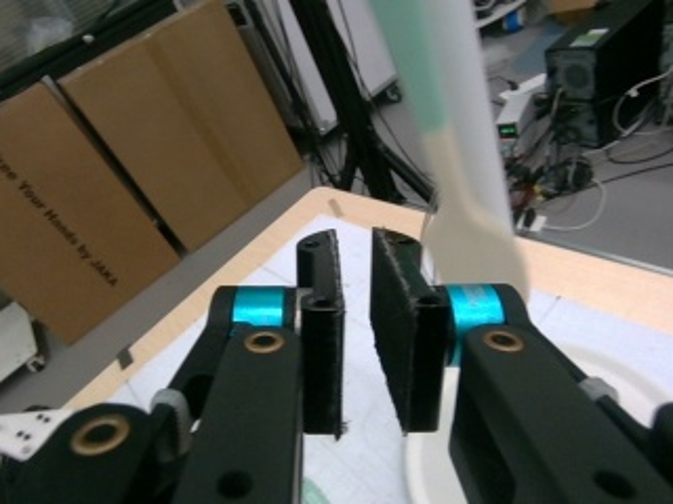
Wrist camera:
Is it the hanging mint-handled utensil seen at (451,127) or point (667,164) that's farther from the camera?
point (667,164)
Is it the case that point (165,215) lies farther from the camera than point (661,232)? Write 1 for yes and 0 for no.
1
distance from the hanging mint-handled utensil seen at (451,127) to point (165,215) (meters)? Round it. Digits only.
2.1
How far away from the viewer does point (238,40) sit (meters)? Round it. Digits only.
2.0
Depth estimate for point (59,271), please. (Unit: meters) Round it. Digits only.
1.9
Identify whichever of point (28,22) and point (516,313) lies farther from the camera.
point (28,22)
